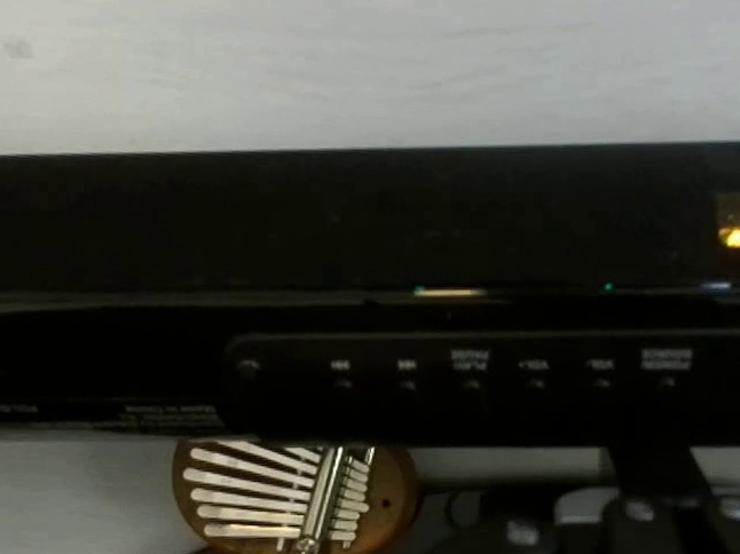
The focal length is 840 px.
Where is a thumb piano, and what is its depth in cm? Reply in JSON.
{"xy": [294, 504], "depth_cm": 23.5}
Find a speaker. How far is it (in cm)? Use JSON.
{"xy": [97, 228], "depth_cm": 18.8}
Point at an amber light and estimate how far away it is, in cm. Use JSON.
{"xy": [738, 238], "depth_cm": 17.3}
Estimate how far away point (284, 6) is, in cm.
24.0
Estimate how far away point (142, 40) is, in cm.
24.4
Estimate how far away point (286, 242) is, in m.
0.180
